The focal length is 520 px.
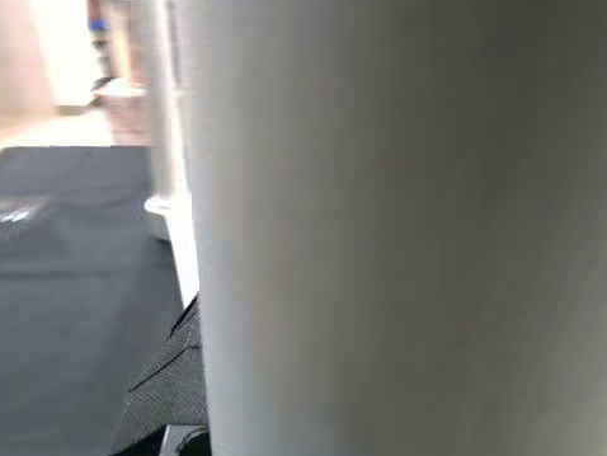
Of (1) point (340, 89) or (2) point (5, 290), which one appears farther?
(2) point (5, 290)

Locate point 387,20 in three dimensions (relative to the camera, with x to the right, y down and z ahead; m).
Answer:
(0.006, -0.016, 0.039)

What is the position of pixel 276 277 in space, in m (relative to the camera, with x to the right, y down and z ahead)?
(-0.003, 0.005, 0.050)

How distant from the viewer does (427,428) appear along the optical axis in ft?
0.18

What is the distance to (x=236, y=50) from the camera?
0.141 feet

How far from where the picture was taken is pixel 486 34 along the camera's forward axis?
0.125 feet

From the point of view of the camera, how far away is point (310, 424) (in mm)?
56

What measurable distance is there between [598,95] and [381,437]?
0.04 m

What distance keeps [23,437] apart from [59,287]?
162mm

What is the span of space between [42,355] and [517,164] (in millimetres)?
413

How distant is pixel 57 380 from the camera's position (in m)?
0.36

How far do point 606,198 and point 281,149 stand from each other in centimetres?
2.8

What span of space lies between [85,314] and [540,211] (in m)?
0.44

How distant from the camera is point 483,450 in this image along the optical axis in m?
0.06

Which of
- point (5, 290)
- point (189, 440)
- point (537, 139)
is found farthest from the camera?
point (5, 290)

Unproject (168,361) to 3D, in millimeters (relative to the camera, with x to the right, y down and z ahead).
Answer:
(-20, 19, 75)

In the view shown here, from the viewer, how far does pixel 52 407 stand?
1.113 ft

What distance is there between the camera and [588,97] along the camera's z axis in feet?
0.13

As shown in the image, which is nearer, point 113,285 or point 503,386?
point 503,386

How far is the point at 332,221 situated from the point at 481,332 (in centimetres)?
1.8

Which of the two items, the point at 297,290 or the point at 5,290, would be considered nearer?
the point at 297,290

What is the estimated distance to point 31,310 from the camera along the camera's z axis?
42.5 cm

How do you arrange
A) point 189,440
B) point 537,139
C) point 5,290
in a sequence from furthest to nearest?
point 5,290 > point 189,440 > point 537,139
